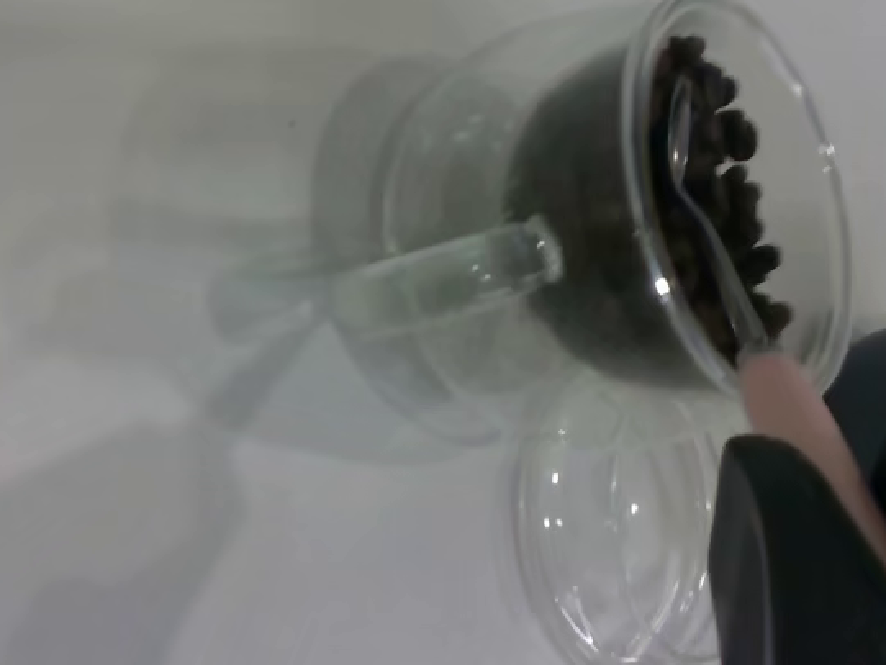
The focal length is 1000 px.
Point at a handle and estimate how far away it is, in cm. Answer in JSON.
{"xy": [456, 279], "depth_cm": 17.5}
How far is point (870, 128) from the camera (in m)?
0.459
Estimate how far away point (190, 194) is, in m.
0.209
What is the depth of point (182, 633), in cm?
19.1
